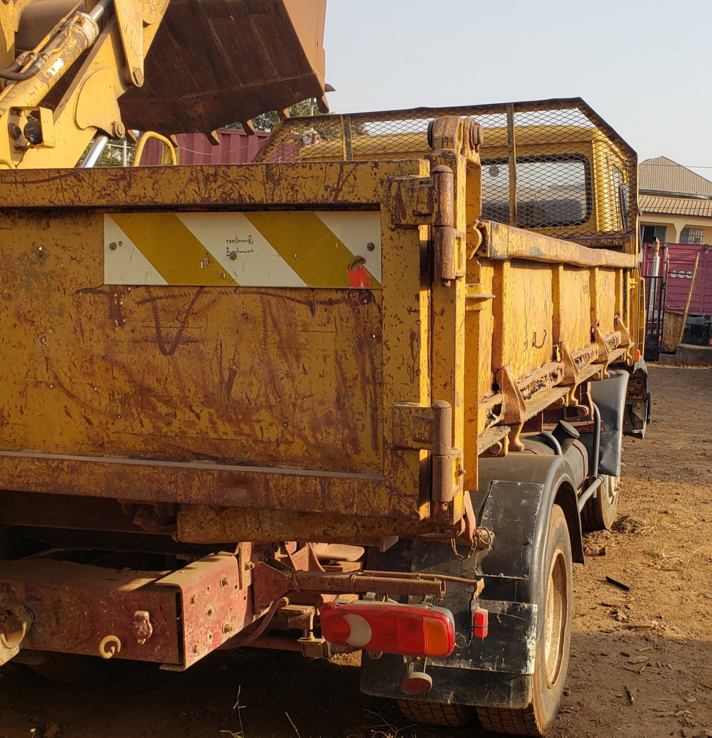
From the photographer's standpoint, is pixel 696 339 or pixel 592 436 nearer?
pixel 592 436

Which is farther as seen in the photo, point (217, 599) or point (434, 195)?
point (217, 599)

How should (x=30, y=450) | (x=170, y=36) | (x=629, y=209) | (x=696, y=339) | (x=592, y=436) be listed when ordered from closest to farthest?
(x=30, y=450)
(x=170, y=36)
(x=592, y=436)
(x=629, y=209)
(x=696, y=339)

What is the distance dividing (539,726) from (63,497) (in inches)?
67.5

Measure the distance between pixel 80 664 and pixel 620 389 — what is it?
3.67m

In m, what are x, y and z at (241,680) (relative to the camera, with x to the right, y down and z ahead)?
(-0.47, 1.29, 3.39)

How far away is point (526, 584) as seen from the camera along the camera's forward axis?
99.0 inches

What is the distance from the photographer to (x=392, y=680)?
8.36ft

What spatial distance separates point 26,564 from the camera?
238cm

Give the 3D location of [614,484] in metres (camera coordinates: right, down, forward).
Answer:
(1.83, 0.82, 5.79)

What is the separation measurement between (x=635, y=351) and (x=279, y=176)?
509 cm

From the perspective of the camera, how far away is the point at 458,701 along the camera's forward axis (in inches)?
98.2

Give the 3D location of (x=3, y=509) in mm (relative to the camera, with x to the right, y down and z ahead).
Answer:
(-1064, 426, 2471)

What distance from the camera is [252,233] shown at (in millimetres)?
2000

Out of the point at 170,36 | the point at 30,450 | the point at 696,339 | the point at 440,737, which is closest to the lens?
the point at 30,450

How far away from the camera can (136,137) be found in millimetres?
4441

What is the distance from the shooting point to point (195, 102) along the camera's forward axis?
14.1 feet

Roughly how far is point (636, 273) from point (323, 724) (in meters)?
4.42

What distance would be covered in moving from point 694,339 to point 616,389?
13860mm

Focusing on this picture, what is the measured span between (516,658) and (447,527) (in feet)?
2.16

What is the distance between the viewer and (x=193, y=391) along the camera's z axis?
2.07 m

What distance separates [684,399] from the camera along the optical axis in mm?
12234

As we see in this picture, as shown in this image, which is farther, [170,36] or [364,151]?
[364,151]
